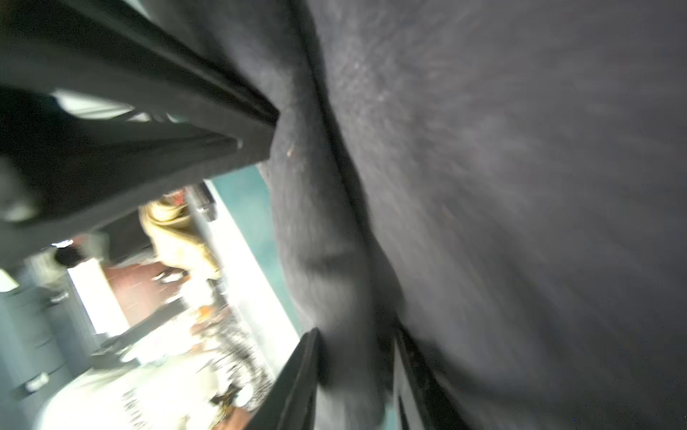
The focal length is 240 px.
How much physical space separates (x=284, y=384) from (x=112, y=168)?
2.63 inches

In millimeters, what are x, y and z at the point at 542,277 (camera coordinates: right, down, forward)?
(41, 13, 50)

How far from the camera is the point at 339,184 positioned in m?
0.084

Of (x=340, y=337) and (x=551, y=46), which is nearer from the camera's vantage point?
(x=551, y=46)

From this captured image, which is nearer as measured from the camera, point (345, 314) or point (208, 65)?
point (208, 65)

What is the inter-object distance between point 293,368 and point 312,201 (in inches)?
1.89

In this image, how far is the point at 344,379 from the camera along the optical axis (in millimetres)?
87

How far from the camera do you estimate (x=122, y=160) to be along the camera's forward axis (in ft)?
0.186

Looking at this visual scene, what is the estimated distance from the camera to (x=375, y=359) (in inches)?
3.65

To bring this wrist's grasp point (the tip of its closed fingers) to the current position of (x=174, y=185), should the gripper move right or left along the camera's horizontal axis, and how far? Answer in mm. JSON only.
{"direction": "left", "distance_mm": 48}

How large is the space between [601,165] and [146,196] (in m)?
0.097

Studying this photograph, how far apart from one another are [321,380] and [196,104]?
93 millimetres

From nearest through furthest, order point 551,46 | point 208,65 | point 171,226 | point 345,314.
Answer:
point 551,46, point 208,65, point 345,314, point 171,226

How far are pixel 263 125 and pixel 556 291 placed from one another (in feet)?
0.268

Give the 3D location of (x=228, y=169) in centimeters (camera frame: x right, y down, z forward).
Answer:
(-3.8, -1.3, 7.8)

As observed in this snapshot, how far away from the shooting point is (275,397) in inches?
2.48

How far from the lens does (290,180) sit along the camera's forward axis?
0.261 ft

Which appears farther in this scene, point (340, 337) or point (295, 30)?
point (340, 337)

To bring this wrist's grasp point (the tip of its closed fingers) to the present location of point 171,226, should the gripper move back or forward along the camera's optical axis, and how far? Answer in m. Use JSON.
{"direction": "forward", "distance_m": 0.409}

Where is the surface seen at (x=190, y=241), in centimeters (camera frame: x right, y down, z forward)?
(-32.7, 5.7, 50.8)

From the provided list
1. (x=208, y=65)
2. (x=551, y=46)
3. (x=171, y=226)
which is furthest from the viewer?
(x=171, y=226)

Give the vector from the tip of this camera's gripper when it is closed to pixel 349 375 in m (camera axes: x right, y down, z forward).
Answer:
(0.001, 0.004, -0.008)

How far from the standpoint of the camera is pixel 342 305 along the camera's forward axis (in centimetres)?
8.5

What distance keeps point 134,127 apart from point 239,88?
2.7 centimetres

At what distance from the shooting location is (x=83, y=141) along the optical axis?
0.051 metres

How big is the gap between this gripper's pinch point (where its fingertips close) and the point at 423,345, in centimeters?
2.9

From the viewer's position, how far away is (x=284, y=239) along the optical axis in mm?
87
